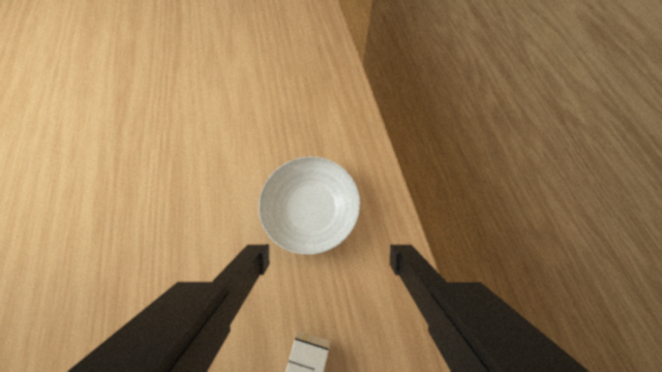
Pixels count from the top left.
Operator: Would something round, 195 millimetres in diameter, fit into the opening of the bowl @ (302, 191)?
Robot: No.
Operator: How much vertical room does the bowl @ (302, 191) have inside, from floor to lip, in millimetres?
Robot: Roughly 23 millimetres.
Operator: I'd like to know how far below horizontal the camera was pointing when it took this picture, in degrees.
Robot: Roughly 70 deg.
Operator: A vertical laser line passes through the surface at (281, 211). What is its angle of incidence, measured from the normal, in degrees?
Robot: Roughly 28 deg.
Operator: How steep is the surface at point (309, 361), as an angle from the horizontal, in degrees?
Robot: Roughly 0 deg.
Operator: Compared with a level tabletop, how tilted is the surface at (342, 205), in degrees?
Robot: Roughly 31 deg.
